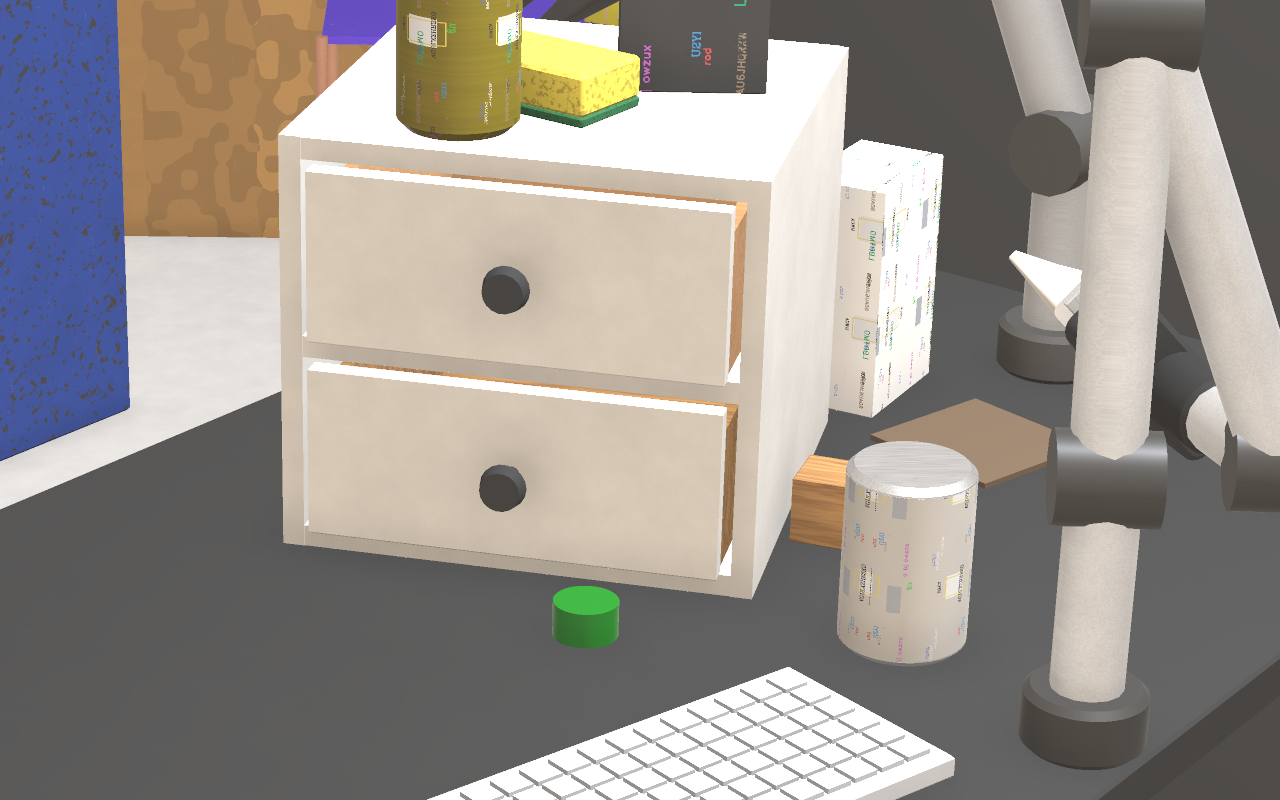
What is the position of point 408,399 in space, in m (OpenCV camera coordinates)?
(-0.135, 0.000, 1.888)

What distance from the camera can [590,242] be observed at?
1.83 m

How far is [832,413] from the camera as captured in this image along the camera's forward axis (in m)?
2.17

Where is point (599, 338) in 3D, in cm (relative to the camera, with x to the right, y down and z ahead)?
(-2.3, -3.5, 184.8)

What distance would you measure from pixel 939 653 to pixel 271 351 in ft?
9.43

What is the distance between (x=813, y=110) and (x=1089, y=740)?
1.438 ft

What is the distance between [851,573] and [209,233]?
3.33 m

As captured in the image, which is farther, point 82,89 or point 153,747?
point 82,89

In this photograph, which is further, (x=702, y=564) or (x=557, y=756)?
(x=702, y=564)

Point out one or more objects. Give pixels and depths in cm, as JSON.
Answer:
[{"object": "box", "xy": [884, 274], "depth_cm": 212.9}, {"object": "cylinder", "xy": [585, 617], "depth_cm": 182.8}]

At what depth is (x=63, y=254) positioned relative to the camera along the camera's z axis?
4213 mm

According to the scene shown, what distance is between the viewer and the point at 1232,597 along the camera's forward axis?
6.310 ft

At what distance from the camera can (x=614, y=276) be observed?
6.011 feet

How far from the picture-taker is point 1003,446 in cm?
211.6

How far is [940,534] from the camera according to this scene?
1795mm

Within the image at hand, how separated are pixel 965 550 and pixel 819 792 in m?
0.22

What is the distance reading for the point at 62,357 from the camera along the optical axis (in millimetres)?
4259

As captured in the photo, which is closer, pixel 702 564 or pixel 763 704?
pixel 763 704
